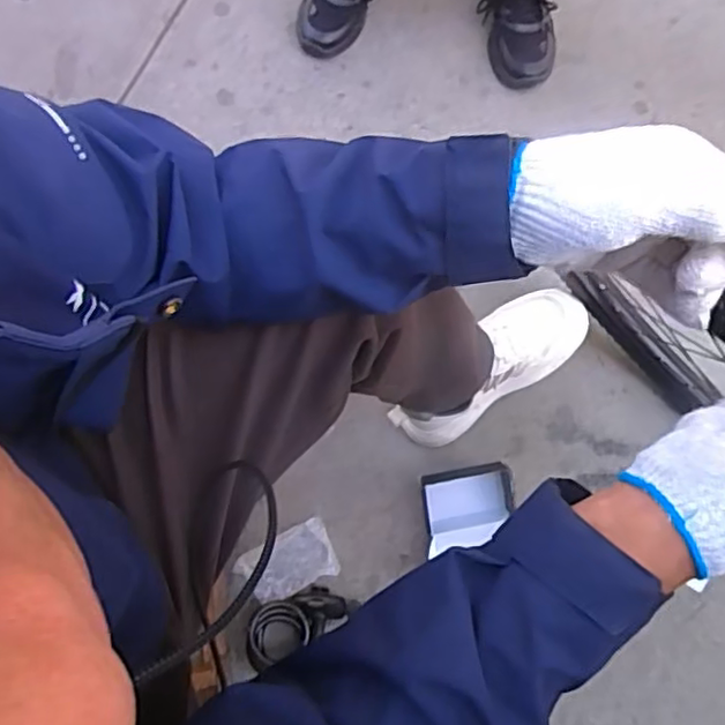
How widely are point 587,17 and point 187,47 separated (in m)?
0.67

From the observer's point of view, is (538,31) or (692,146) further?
(538,31)

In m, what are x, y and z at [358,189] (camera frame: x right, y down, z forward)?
(-0.002, -0.097, 0.396)

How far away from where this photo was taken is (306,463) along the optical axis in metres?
0.98

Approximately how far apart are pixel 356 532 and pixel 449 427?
191 millimetres

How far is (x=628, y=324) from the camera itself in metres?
0.90

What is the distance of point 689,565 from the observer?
1.088ft

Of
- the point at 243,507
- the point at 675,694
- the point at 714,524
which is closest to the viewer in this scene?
the point at 714,524

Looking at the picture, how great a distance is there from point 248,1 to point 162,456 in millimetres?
935

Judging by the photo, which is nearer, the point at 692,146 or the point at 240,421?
the point at 692,146

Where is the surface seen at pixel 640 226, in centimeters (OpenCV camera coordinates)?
(13.5, -6.6, 34.3)

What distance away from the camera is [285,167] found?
42.0cm

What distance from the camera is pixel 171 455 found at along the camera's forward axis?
53.3 cm

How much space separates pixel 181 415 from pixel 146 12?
3.023 feet

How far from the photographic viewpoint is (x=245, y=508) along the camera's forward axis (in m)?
0.59

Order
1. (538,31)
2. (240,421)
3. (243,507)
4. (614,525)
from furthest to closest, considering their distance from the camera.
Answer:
(538,31) → (243,507) → (240,421) → (614,525)

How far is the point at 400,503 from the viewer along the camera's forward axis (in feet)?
3.14

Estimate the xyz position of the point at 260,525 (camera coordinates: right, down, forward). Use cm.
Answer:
(-13.8, 22.0, 94.9)

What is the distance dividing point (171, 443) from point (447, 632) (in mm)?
265

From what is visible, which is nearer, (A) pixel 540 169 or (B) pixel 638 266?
(A) pixel 540 169

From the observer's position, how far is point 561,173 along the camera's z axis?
14.06 inches

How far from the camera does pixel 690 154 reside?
0.35 metres

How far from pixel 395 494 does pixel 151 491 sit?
0.48 metres
